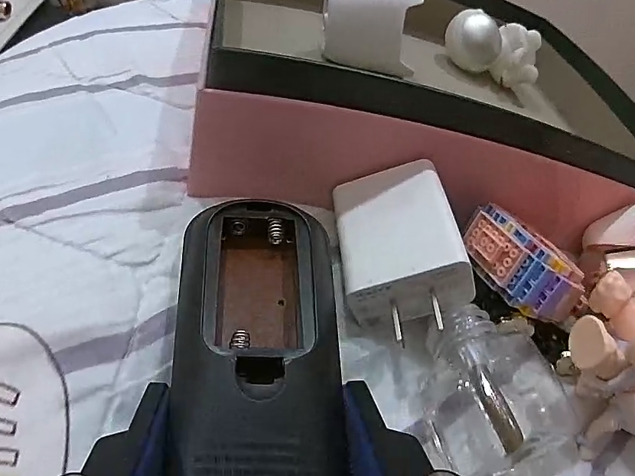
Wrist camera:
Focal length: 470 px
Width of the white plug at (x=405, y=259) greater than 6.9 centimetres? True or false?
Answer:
false
